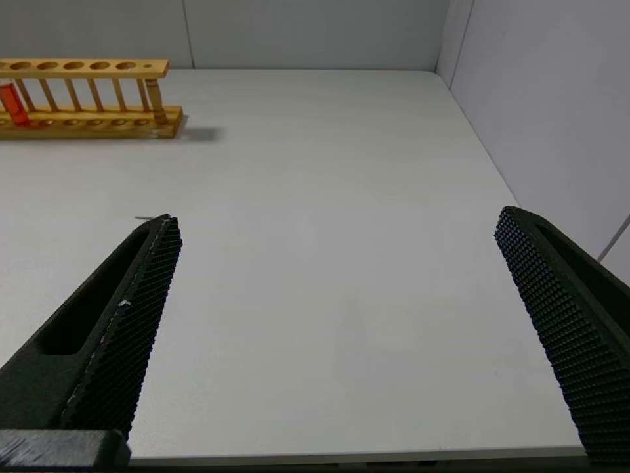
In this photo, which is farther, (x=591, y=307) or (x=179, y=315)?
(x=179, y=315)

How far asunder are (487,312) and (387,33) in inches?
22.62

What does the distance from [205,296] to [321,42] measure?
57.9 cm

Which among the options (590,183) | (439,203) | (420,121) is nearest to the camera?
(590,183)

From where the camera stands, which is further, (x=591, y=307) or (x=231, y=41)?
(x=231, y=41)

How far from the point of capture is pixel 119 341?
0.254ft

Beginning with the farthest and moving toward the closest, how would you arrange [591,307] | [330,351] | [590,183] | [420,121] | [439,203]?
[420,121]
[439,203]
[590,183]
[330,351]
[591,307]

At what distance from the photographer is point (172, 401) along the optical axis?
251 mm

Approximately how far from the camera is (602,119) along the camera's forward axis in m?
0.385

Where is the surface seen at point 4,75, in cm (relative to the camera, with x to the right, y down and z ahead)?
(-36.7, -19.0, 49.5)

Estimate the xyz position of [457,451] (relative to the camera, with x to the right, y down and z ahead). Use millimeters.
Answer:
(89, 135, 267)

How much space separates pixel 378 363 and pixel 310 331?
55mm

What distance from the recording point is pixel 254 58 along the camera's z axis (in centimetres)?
76.1

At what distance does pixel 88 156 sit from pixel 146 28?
321 millimetres

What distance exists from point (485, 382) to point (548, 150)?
27.8cm

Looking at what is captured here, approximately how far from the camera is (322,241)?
1.380ft

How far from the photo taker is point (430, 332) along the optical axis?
34.2 centimetres

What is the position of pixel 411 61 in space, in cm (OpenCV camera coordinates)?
(17.7, -32.2, 79.4)

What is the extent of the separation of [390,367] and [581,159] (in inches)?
10.97

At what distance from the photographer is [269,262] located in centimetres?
38.6

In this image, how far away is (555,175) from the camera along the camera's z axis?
445 mm

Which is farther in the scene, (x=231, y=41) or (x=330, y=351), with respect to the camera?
(x=231, y=41)

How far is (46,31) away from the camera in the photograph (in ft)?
2.267
